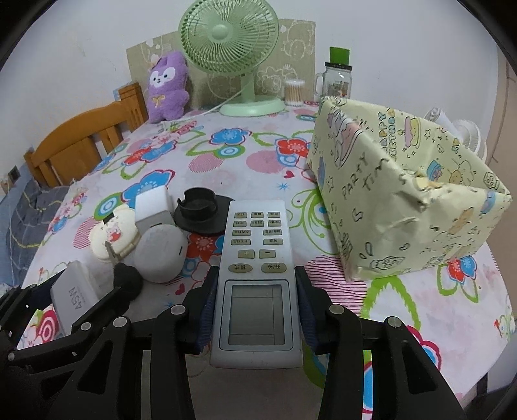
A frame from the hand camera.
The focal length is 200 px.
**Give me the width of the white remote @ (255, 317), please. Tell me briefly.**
Maybe 1.6 inches.

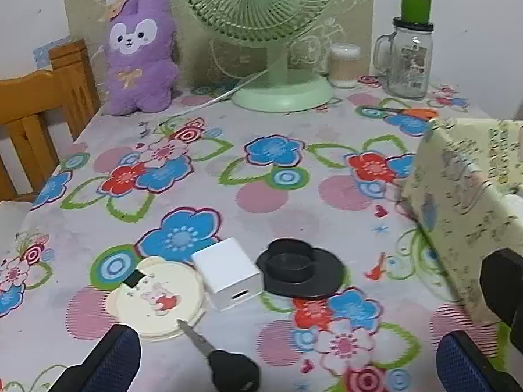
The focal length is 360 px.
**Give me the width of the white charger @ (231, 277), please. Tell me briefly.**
Maybe 1.5 inches.

